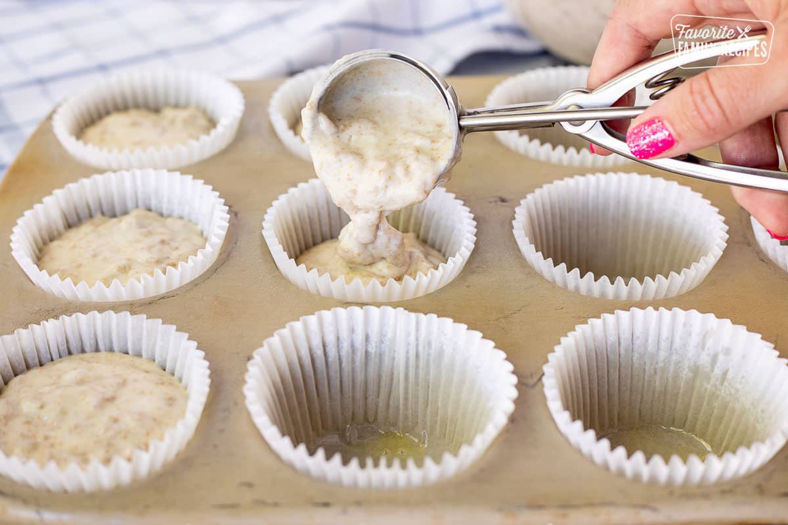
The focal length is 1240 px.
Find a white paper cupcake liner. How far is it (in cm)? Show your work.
Position in the image: (378, 391)
Endpoints: (243, 389), (515, 394)
Size in pixels = √((515 - 243)² + (394 - 389)²) = 272 px
Physical size ≈ 7.0 cm
Distance from the camera = focal length × physical size / size in pixels = 1240 × 7.0 / 272 = 31.9 cm
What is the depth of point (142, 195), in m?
0.378
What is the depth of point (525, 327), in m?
0.321
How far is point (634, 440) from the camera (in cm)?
33.2
